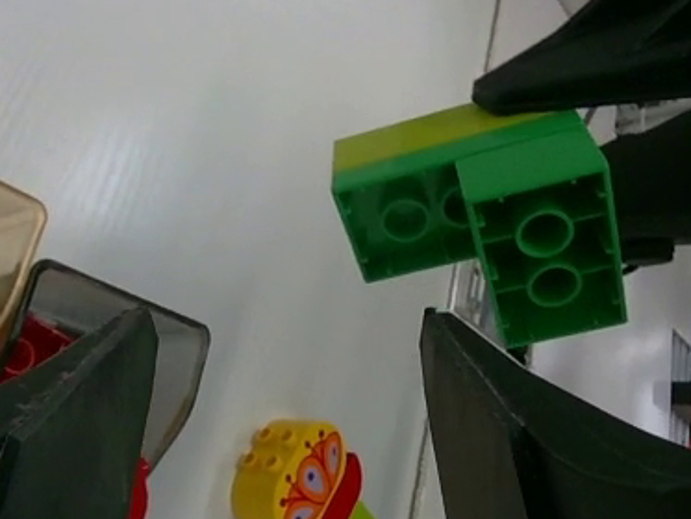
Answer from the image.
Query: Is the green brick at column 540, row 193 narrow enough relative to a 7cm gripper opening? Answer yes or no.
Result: Yes
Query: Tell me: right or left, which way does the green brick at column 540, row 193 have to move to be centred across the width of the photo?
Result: Left
